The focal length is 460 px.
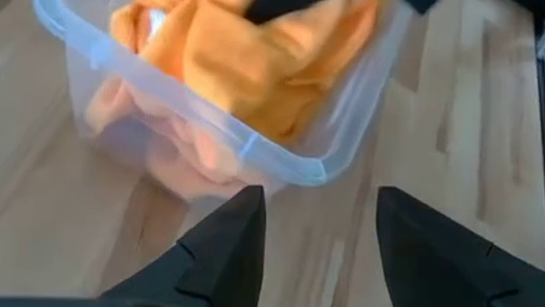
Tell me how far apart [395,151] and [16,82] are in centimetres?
33.7

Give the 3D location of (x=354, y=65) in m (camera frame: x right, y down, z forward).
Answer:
(0.056, -0.060, 0.308)

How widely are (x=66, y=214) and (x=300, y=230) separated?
176mm

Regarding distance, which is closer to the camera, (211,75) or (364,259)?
(211,75)

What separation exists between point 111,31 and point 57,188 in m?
0.118

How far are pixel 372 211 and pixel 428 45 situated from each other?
9.85 inches

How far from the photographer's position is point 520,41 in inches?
25.00

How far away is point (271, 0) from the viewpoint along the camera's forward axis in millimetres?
275

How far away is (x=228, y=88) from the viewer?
26.9 centimetres

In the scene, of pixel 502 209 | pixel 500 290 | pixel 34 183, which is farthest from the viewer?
pixel 502 209

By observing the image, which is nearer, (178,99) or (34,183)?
(178,99)

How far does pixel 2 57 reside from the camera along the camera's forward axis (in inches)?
13.75

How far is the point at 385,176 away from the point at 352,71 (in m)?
0.159

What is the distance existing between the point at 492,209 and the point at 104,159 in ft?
1.232

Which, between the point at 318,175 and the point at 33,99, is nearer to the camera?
the point at 318,175

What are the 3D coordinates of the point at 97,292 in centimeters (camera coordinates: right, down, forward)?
(-11.4, 9.0, 30.6)

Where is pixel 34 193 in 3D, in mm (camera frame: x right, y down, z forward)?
(-163, 27, 318)

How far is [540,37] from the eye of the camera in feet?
2.197

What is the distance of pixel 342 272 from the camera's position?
0.375 meters

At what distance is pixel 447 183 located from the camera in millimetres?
458

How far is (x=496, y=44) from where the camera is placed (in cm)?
60.6

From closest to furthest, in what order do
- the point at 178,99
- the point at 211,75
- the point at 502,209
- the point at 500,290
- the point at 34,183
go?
the point at 500,290, the point at 178,99, the point at 211,75, the point at 34,183, the point at 502,209

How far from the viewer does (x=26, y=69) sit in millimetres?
352
